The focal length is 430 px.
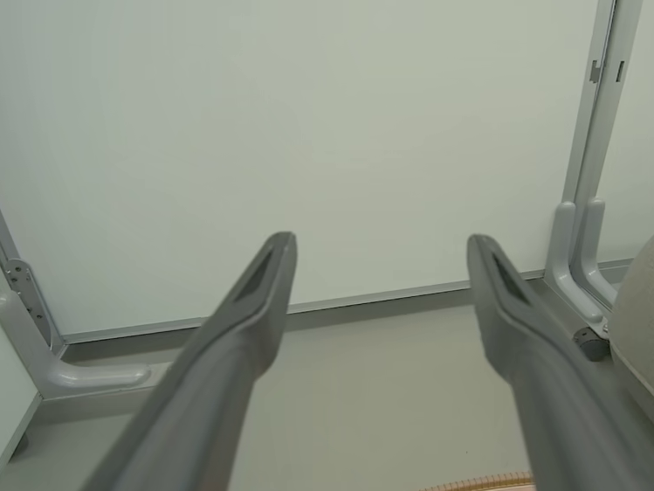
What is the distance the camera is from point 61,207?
681 mm

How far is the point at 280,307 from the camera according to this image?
3.60 inches

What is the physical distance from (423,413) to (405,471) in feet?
0.330

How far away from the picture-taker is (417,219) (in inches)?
30.31

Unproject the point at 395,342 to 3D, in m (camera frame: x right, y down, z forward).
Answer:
(0.135, 0.188, 0.827)

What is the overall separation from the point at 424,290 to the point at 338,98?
1.355 ft

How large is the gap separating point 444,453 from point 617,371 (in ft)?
0.977

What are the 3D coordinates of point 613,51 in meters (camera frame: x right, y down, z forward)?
(0.488, -0.331, 0.663)

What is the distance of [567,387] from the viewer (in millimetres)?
64

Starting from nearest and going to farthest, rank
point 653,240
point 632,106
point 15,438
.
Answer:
point 653,240, point 15,438, point 632,106

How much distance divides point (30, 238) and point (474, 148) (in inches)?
28.88

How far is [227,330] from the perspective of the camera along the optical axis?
78 mm

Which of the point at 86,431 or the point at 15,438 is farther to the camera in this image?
the point at 86,431

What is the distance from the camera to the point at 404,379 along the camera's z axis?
0.745m

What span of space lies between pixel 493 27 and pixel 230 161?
0.460 meters

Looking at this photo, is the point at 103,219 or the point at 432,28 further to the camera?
the point at 103,219

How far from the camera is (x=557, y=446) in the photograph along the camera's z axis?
0.195 feet

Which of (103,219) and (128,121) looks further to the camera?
(103,219)

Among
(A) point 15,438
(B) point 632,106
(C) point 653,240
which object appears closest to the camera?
(C) point 653,240

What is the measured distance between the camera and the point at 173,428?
0.064 meters

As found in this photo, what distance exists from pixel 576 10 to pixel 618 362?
55.8 cm

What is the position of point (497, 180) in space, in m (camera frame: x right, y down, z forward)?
(0.312, -0.119, 0.751)

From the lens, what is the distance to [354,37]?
612mm
